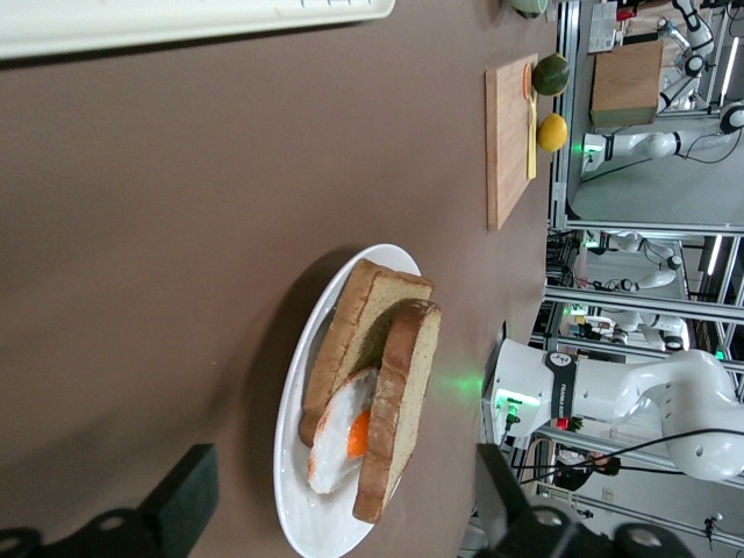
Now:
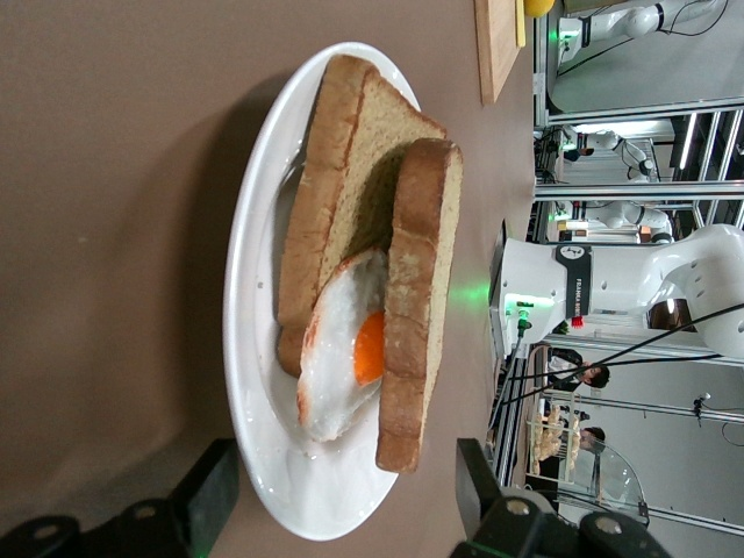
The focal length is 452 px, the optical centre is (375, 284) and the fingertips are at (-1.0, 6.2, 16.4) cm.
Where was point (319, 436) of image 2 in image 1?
[318, 489]
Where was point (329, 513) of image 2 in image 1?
[317, 545]
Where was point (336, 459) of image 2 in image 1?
[327, 508]
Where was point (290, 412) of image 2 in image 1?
[302, 470]
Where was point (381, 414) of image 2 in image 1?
[360, 480]
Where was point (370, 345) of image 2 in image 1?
[360, 432]
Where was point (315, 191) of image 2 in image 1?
[337, 334]
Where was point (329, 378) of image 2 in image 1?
[330, 451]
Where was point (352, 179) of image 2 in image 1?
[361, 329]
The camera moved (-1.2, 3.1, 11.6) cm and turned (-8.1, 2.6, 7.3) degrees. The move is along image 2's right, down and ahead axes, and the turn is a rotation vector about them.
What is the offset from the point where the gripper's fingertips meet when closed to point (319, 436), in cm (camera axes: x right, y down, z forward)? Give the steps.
Match in image 1: (318, 489)
Lens distortion: small, but the parallax is too slight for a reliable depth
Depth by eye: about 19.5 cm
Right of the camera = (x - centre x) * depth / focal length = (319 - 375) * 19.5 / 452 = -2.4 cm
Down from the camera = (y - centre y) * depth / focal length = (436 - 284) * 19.5 / 452 = 6.6 cm
From the fingertips = (right, down, depth) - fingertips = (-2.4, 6.6, 19.5) - (-1.0, 6.2, 16.4) = (-1.4, 0.4, 3.1) cm
Between the fingers? no
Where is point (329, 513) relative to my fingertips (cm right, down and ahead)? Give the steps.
Match in image 1: (317, 545)
Lens distortion: small
Without the rotation = (317, 545) rotated by (8.1, -2.6, -7.3) degrees = (328, 473)
Parallax in y = 473 - 513 = -40 px
Pixels from centre = 473 - 284 = 189 px
Depth = (focal length * move down - pixels from centre * move ahead) / parallax = (452 * 3.1 - 189 * 11.6) / (-40) = (1401.2 - 2192.4) / (-40) = -791.2 / (-40) = 19.8 cm
Right of the camera = (x - centre x) * depth / focal length = (329 - 375) * 19.8 / 452 = -2.0 cm
Down from the camera = (y - centre y) * depth / focal length = (513 - 284) * 19.8 / 452 = 10.0 cm
From the fingertips = (right, down, depth) - fingertips = (-2.0, 10.0, 19.8) - (-1.0, 6.2, 16.4) = (-1.0, 3.8, 3.4) cm
Between the fingers? no
